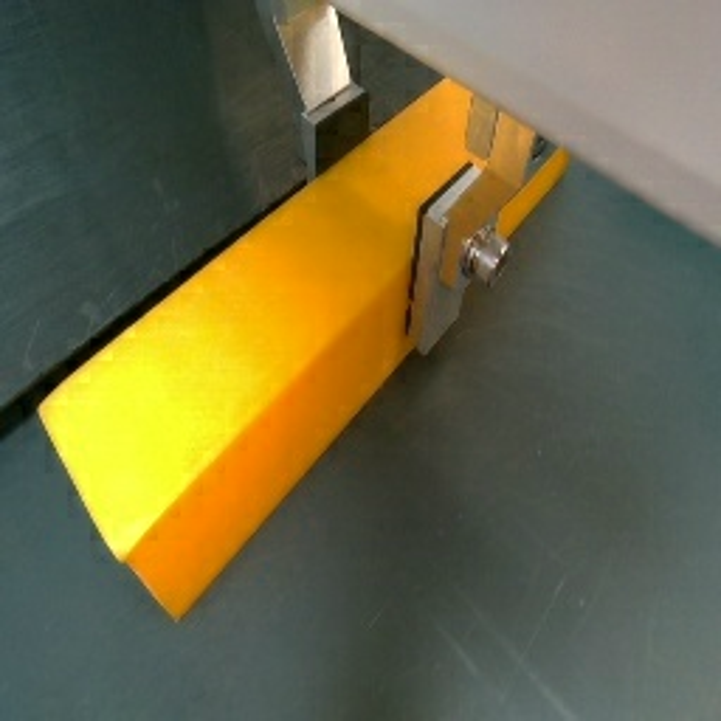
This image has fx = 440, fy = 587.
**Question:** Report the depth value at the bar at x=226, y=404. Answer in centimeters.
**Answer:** Its depth is about 9.5 cm.

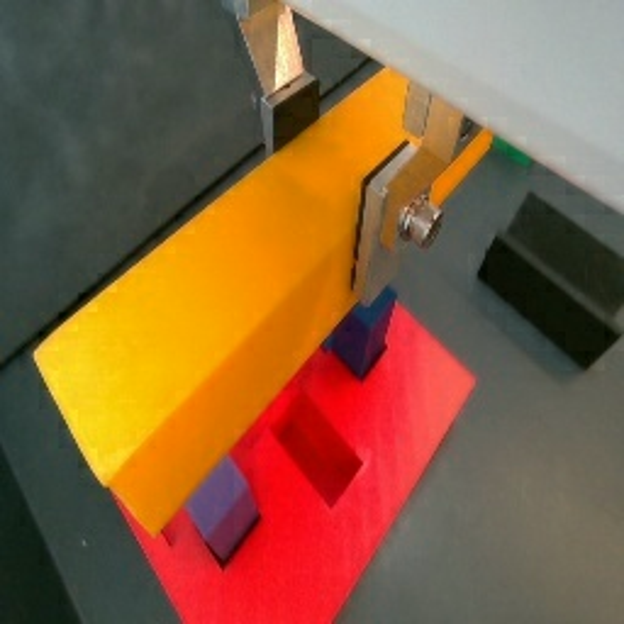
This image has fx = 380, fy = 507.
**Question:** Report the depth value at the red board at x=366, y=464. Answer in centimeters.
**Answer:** Its depth is about 26.6 cm.

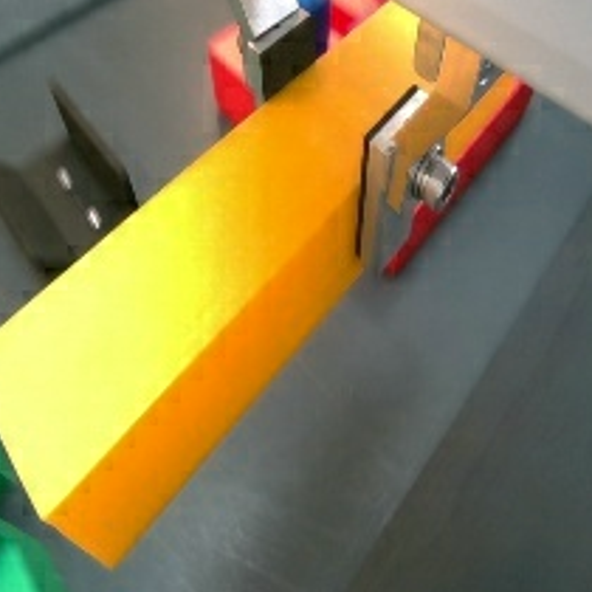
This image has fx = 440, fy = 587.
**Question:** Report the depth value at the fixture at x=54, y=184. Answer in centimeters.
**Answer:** Its depth is about 40.4 cm.

